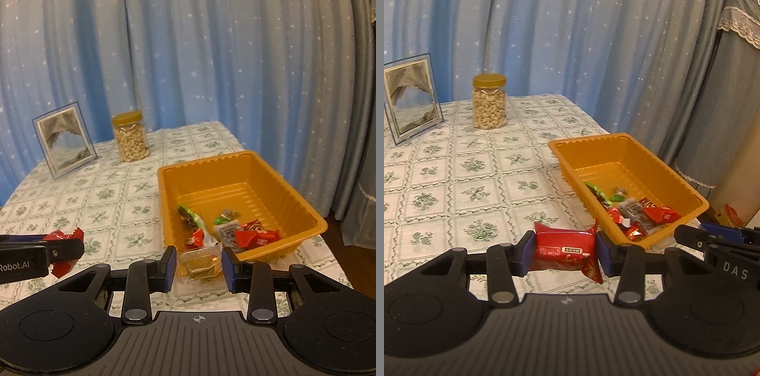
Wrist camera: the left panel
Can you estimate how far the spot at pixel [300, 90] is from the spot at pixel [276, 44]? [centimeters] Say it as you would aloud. Twenty-nine centimetres
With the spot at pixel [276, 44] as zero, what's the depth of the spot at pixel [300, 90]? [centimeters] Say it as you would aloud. Eighteen centimetres
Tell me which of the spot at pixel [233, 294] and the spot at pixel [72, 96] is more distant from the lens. The spot at pixel [72, 96]
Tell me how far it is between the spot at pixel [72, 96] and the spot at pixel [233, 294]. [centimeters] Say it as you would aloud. Ninety-five centimetres
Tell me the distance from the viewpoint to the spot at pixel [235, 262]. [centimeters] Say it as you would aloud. Ten centimetres
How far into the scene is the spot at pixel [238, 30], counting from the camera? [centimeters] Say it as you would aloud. Seventy-five centimetres
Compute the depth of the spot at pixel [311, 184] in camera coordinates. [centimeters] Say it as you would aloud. One hundred twenty-three centimetres
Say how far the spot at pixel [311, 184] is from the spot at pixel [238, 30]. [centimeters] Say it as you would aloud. One hundred one centimetres
